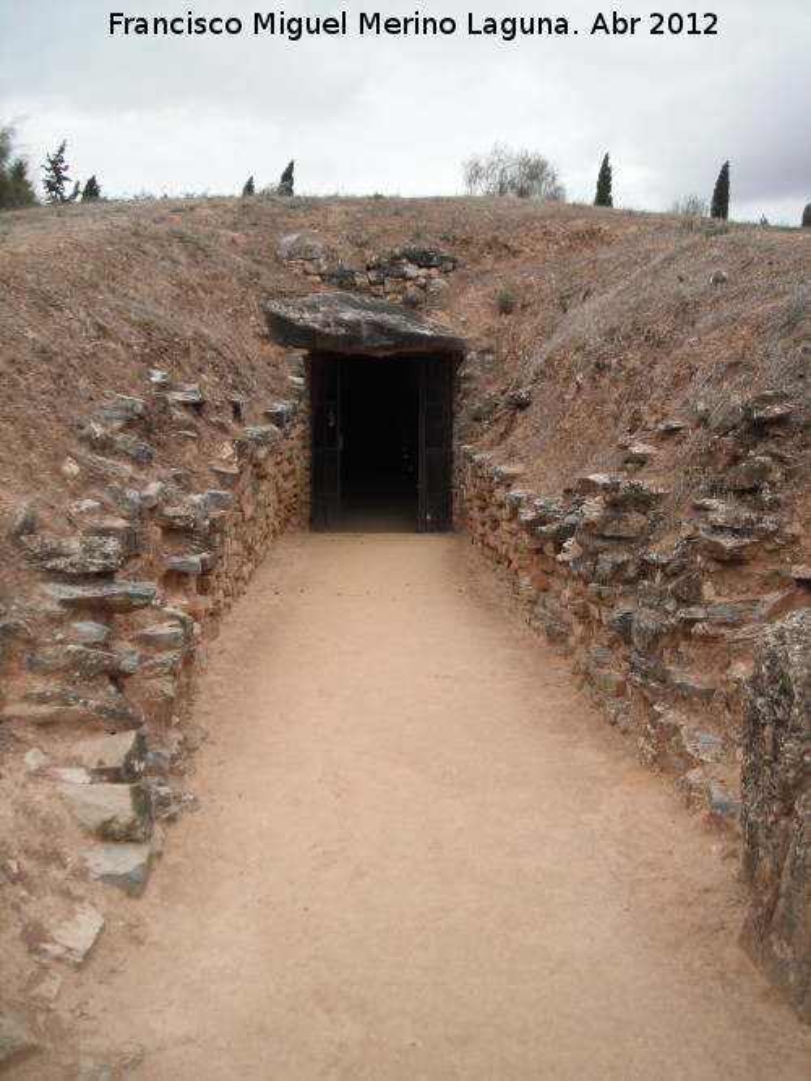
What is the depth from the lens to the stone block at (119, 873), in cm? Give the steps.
Opposite edges: (85, 864), (152, 864)
Real size parallel to the image plane ≈ 36.4 cm
Apparent size = 152 - 85 = 67 px
Focal length ≈ 870 px
Depth = focal length * real size / apparent size = 870 * 36.4 / 67 = 472.7 cm
